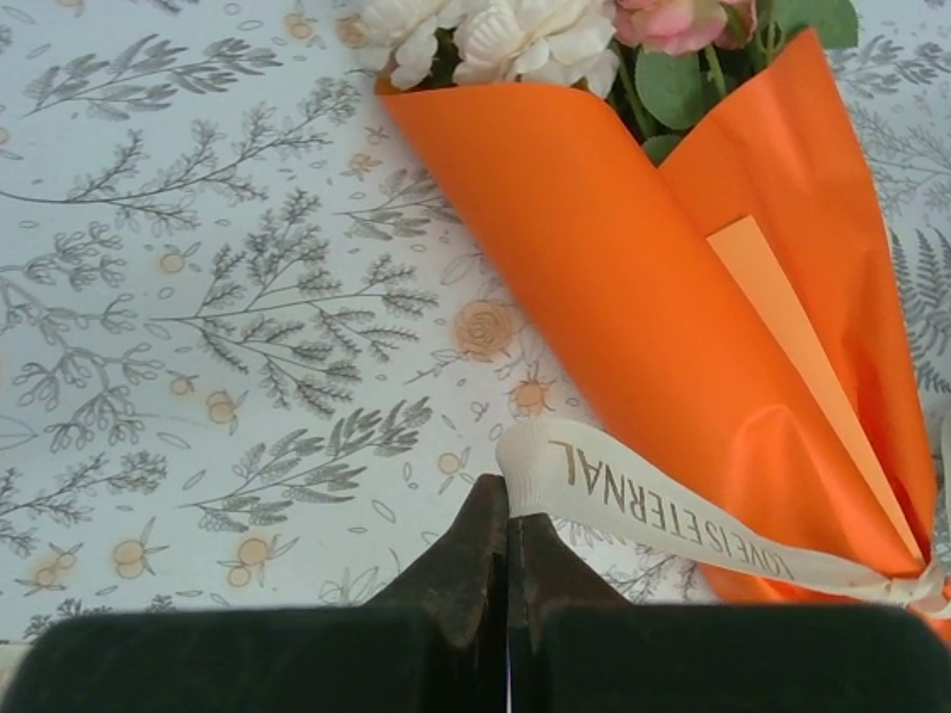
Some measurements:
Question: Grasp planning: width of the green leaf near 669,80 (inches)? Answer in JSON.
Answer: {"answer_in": 1.2}

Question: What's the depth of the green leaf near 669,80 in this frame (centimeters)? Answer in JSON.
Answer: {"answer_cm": 29.5}

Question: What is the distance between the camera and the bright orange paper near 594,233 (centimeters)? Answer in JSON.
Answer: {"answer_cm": 25.5}

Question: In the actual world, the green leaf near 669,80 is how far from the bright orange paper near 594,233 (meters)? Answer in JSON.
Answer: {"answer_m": 0.097}

